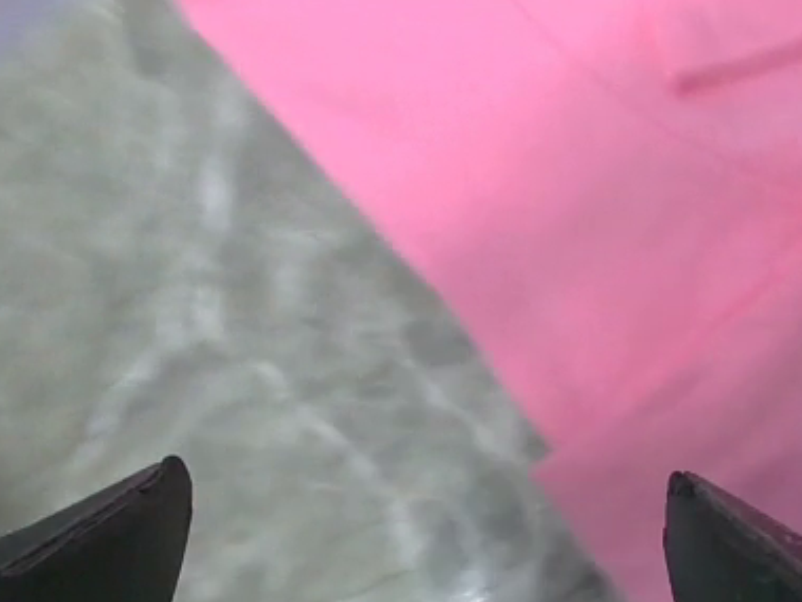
Does the pink cloth near <758, 163> sit on the left-hand side of the gripper in this picture? Reply YES or NO.
Answer: NO
Is the gripper going to be short of the pink cloth near <758, 163> even after moving 2 inches in the direction it points? Reply YES or NO.
Answer: YES
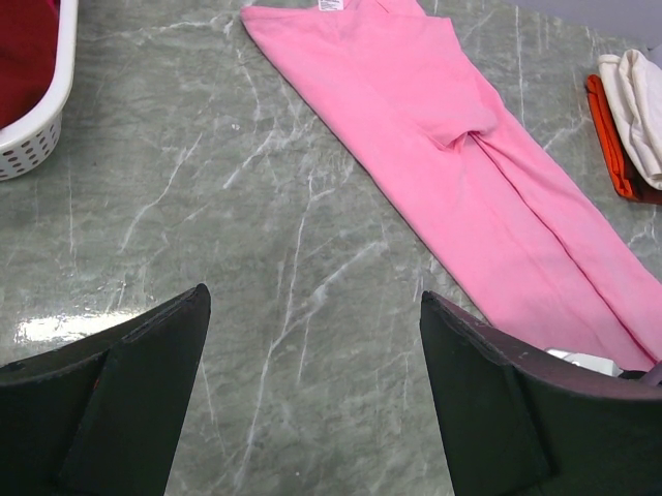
Does the white slatted basket near <28, 140> sit on the left-hand side of the gripper in this picture? Reply YES or NO.
Answer: YES
Is the gripper going to be short of the white slatted basket near <28, 140> even after moving 3 inches in the direction it points? Reply YES or NO.
Answer: YES
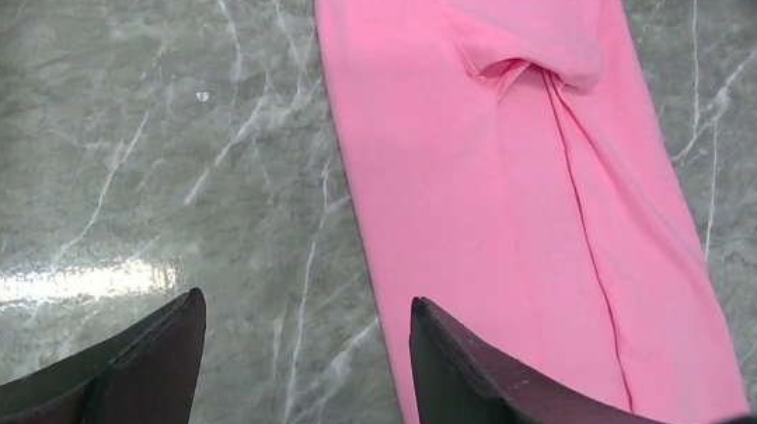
Does the pink cloth near <517, 198> sit on the left-hand side of the gripper in this picture? Reply YES or NO.
Answer: NO
Is the gripper going to be short of the pink cloth near <517, 198> even after moving 10 inches in the direction it points? Reply YES or NO.
Answer: NO
